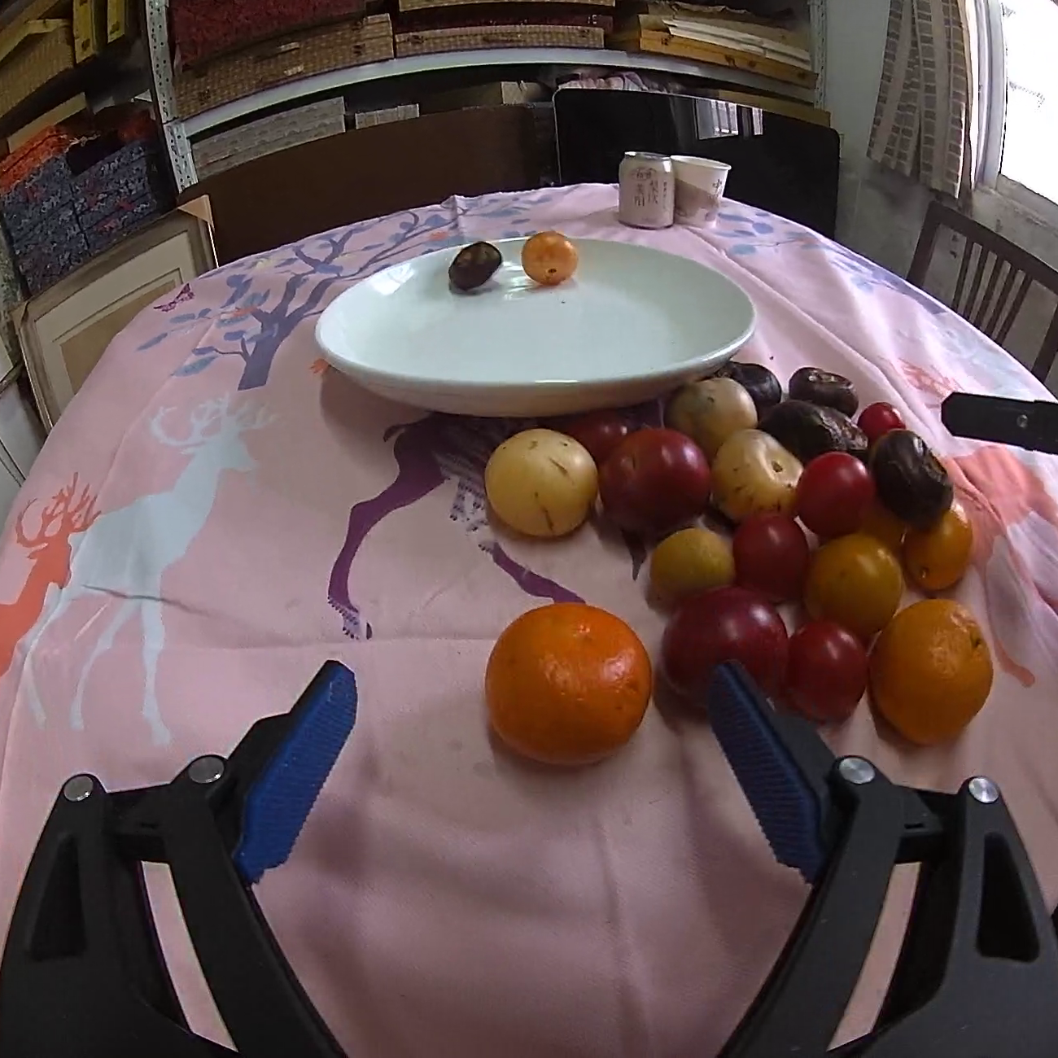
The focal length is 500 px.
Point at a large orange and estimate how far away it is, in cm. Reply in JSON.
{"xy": [568, 684], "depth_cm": 11.4}
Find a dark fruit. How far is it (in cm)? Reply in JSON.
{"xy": [474, 265], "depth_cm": 32.0}
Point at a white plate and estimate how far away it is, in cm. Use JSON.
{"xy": [661, 343], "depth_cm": 26.7}
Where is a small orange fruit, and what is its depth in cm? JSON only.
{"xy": [548, 256], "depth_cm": 31.4}
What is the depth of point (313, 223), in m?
0.942
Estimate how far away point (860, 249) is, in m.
1.200
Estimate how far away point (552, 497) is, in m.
0.175
